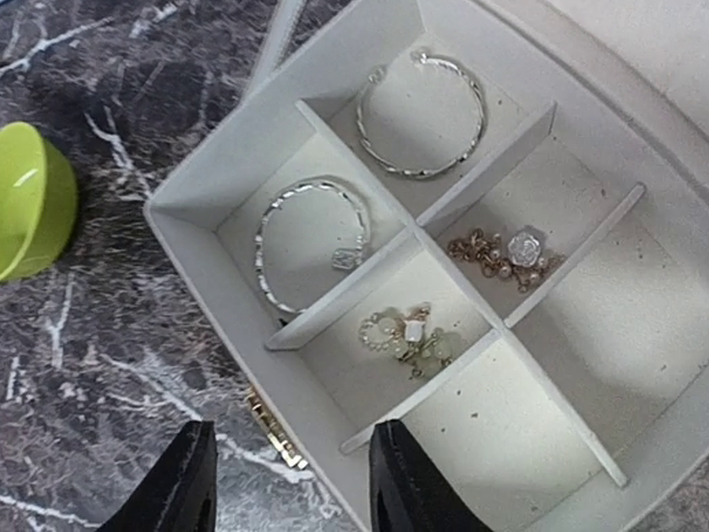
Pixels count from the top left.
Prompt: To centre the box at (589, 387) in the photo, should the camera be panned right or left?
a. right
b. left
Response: a

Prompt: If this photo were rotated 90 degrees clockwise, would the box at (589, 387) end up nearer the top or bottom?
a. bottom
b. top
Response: a

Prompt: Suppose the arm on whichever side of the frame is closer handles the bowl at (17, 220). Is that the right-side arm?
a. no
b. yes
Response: a

